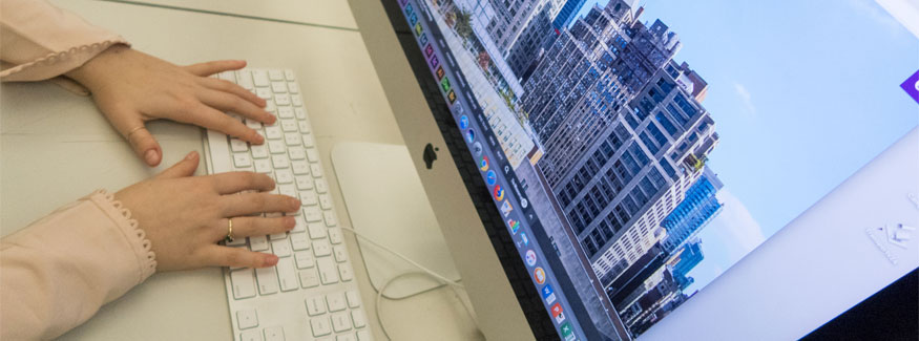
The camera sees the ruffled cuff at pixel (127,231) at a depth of 53.8 centimeters.
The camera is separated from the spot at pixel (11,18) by 60.1 centimeters.
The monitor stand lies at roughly 71.5 centimeters from the camera.
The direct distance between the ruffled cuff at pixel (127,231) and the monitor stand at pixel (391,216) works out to 28.1 centimeters.
